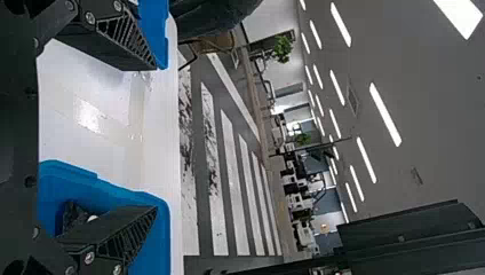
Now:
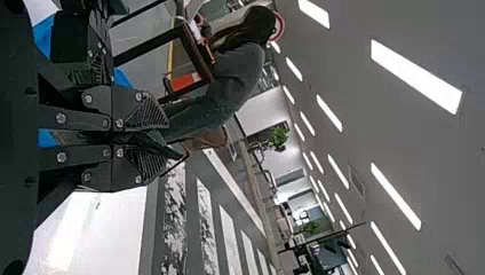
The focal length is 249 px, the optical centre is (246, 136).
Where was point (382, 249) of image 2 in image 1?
[361, 160]
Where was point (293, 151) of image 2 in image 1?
[296, 64]
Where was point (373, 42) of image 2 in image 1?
out of view
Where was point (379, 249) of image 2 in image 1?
[358, 160]
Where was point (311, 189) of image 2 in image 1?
[308, 103]
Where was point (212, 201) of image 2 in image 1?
[214, 105]
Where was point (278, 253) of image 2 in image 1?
[269, 157]
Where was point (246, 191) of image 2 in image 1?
[245, 99]
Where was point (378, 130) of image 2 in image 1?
[386, 49]
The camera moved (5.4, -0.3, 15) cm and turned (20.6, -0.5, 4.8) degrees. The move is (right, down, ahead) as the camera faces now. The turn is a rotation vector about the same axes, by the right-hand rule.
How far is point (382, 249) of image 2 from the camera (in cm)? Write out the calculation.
In image 1: (361, 160)
Lens distortion: small
With the camera's turn undone = (361, 160) rotated by (-20.6, 0.5, -4.8) degrees = (381, 247)
Shift in y = 247 - 249 = -2 px, too small to triangulate
Depth by eye ≈ 602.1 cm
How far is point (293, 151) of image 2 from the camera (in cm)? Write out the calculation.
In image 1: (296, 64)
Lens distortion: small
With the camera's turn undone = (296, 64) rotated by (-20.6, 0.5, -4.8) degrees = (294, 151)
Shift in x = 294 - 293 = 1 px, too small to triangulate
Depth by eye ≈ 816.5 cm
